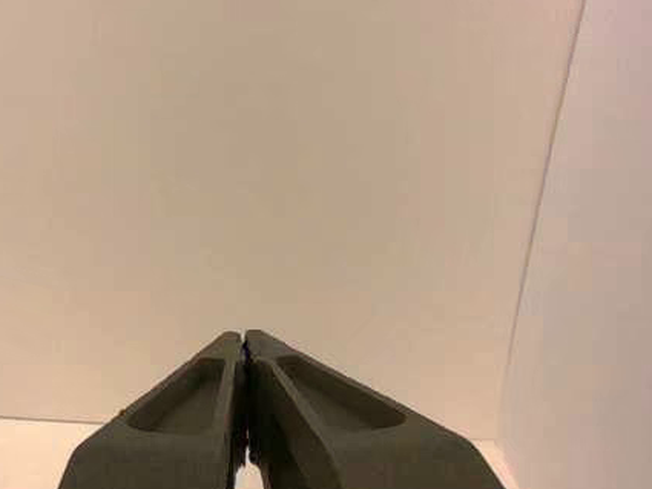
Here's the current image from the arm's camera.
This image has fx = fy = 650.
1. When you look at this picture and think about how far things are from the camera, which would you say is nearer, the point at (x=330, y=457) or the point at (x=511, y=68)?
the point at (x=330, y=457)
2. I want to know how far the point at (x=151, y=25) is from the camera. Round it. Write numbers in words.
forty-eight centimetres
3. In this photo, does the point at (x=129, y=273) lie less than 70 centimetres from the point the shot was taken from? Reply YES or NO.
YES
4. Find the depth of the point at (x=632, y=298). Round it. Write numbers in words.
forty-eight centimetres
5. Depth estimate for the point at (x=66, y=85), please. Round it. Write numbers in words.
forty-eight centimetres
6. Find the distance between the point at (x=172, y=39) and the camera. Round it. Write numbers in words.
forty-eight centimetres
